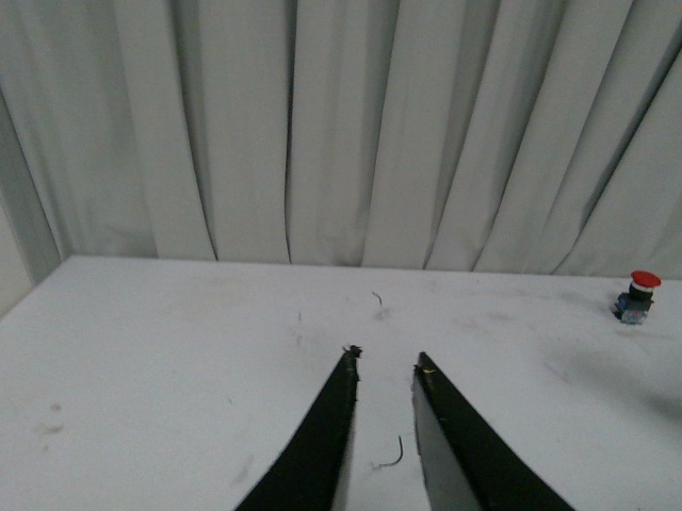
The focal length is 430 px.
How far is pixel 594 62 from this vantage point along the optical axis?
0.517 m

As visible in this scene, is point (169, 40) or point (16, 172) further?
point (16, 172)

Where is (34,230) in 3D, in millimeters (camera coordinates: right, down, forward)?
(-459, -47, 630)

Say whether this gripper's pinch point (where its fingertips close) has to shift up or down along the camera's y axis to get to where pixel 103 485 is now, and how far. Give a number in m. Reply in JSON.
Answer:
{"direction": "down", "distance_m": 0.181}

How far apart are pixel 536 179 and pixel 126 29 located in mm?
566

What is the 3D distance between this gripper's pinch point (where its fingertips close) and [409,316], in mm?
529

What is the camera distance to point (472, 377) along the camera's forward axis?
525mm

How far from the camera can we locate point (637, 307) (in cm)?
61.9

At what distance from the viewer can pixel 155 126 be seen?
55.9 cm

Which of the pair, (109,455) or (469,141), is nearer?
(109,455)

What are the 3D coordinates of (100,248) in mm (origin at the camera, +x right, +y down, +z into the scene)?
(-401, -22, 703)

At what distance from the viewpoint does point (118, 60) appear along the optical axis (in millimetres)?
533

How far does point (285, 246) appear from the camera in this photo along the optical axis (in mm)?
693

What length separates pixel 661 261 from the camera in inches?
28.15

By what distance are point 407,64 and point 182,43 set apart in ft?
0.917

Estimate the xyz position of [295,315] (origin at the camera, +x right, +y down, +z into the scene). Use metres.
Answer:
(-0.065, 0.077, 0.606)

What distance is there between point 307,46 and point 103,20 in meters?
0.247

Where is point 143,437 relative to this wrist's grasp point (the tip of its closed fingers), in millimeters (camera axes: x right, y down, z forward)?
(-208, 155, 322)

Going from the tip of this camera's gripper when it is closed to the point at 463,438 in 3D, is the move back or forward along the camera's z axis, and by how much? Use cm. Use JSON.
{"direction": "back", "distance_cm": 3.1}

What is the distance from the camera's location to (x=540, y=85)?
565mm

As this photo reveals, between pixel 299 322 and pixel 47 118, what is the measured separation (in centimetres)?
43.9

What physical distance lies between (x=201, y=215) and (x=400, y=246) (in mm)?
315

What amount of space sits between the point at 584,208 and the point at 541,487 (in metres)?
0.692

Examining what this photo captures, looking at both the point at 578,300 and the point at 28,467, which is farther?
the point at 578,300

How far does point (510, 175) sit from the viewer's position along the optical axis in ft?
1.995

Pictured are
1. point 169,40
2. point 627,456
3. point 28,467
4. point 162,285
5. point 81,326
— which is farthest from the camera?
point 162,285

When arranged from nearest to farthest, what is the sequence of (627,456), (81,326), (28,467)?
(28,467) < (627,456) < (81,326)
